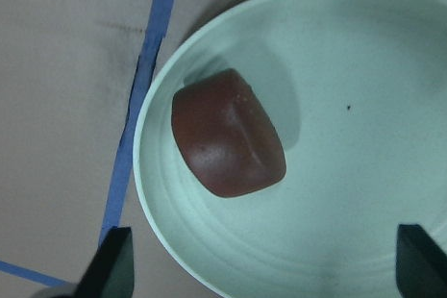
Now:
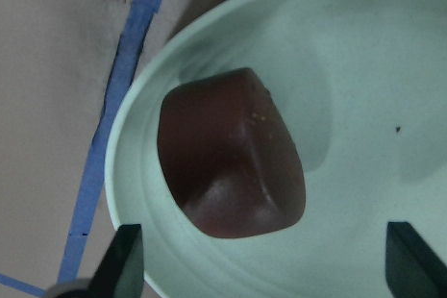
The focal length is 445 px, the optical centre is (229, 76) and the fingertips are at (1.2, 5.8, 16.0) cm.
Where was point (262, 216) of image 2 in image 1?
[253, 175]
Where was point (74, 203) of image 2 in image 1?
[106, 199]
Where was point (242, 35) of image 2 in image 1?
[227, 45]
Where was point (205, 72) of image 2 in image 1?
[202, 76]
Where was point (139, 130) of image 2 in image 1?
[157, 123]
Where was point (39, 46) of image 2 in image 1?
[79, 71]
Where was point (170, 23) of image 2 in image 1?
[174, 43]
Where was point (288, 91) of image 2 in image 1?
[264, 86]
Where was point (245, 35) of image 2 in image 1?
[229, 45]
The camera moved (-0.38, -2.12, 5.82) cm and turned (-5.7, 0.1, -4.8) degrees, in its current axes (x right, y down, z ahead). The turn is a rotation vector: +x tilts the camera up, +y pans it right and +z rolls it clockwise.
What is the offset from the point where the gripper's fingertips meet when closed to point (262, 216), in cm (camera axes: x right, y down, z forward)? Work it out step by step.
In image 1: (253, 175)
Lens distortion: small
Without the rotation = (253, 175) rotated by (5.7, -0.1, 4.8) degrees = (245, 131)
Disparity in y = 131 - 216 = -85 px
Pixels from centre = 131 - 76 = 55 px
Depth = (focal length * move down - pixels from centre * move ahead) / disparity = (445 * (-2.12) - 55 * 5.82) / (-85) = (-943.4 - 320.1) / (-85) = -1263.5 / (-85) = 14.9 cm
Right of the camera = (x - centre x) * depth / focal length = (262 - 229) * 14.9 / 445 = 1.1 cm
Down from the camera = (y - centre y) * depth / focal length = (216 - 76) * 14.9 / 445 = 4.7 cm
From the fingertips = (right, down, depth) - fingertips = (1.1, 4.7, 14.9) - (1.2, 5.8, 16.0) = (-0.1, -1.1, -1.1) cm
Would the fingertips close on that exact spot? maybe
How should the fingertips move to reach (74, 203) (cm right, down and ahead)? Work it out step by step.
In image 1: (106, 199)
Lens distortion: small
Without the rotation = (106, 199) rotated by (5.7, -0.1, 4.8) degrees = (100, 142)
Disparity in y = 142 - 203 = -61 px
Pixels from centre = 142 - 76 = 66 px
Depth = (focal length * move down - pixels from centre * move ahead) / disparity = (445 * (-2.12) - 66 * 5.82) / (-61) = (-943.4 - 384.12) / (-61) = -1327.52 / (-61) = 21.8 cm
Right of the camera = (x - centre x) * depth / focal length = (74 - 229) * 21.8 / 445 = -7.6 cm
Down from the camera = (y - centre y) * depth / focal length = (203 - 76) * 21.8 / 445 = 6.2 cm
From the fingertips = (right, down, depth) - fingertips = (-7.6, 6.2, 21.8) - (1.2, 5.8, 16.0) = (-8.8, 0.4, 5.8) cm
Would the fingertips close on that exact spot? no
